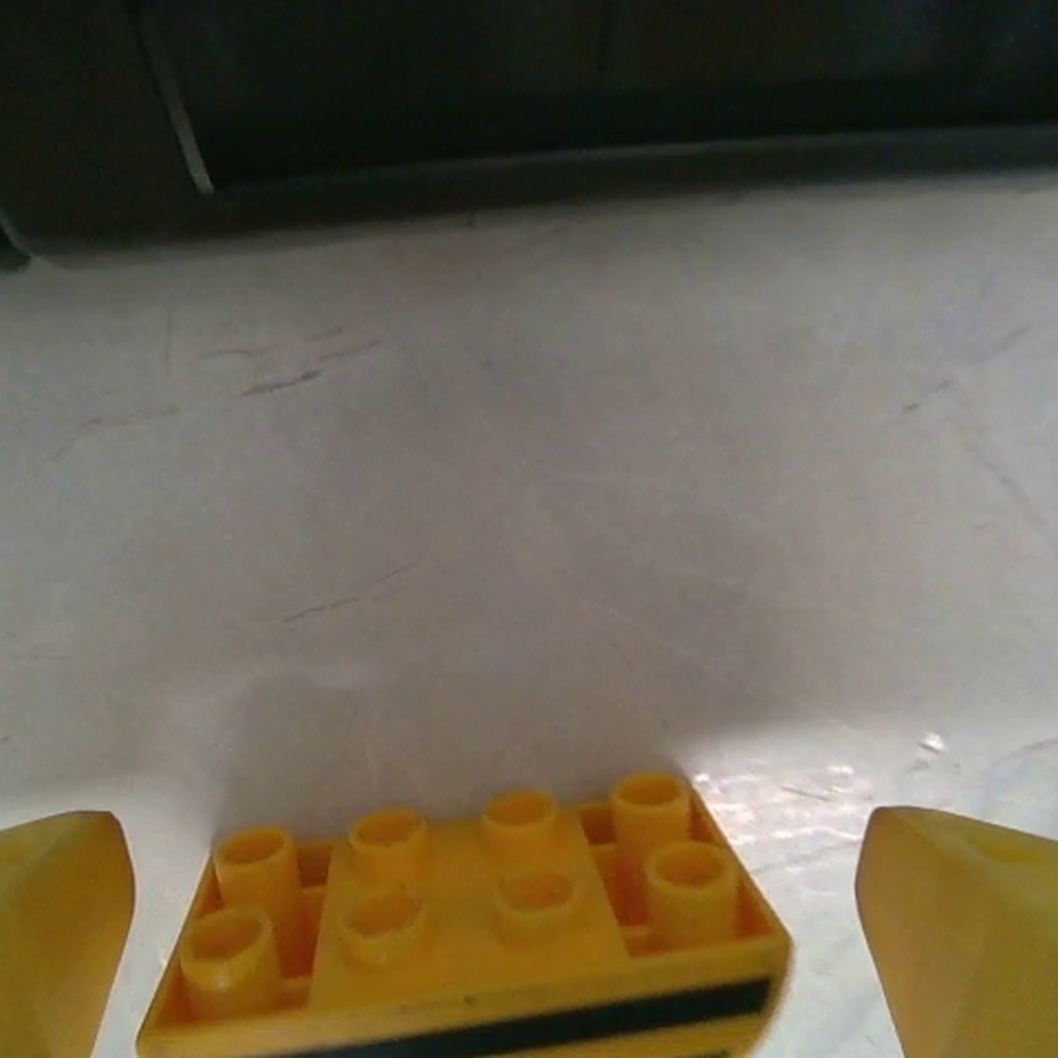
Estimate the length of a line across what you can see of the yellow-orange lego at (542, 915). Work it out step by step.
True size ≈ 6.2 cm
Edge pixels: (188, 915), (774, 915)
Size in the image = 774 − 188 = 586 px
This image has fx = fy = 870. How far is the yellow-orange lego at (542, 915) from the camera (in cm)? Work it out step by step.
Depth = focal length × true size ÷ size in the image = 870 × 6.2 ÷ 586 = 9.2 cm
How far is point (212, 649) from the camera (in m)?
0.105
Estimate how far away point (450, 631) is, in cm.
10.7
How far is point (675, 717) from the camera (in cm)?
11.2
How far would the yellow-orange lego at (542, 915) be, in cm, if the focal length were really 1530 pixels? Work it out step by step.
Depth = focal length × true size ÷ size in the image = 1530 × 6.2 ÷ 586 = 16.2 cm
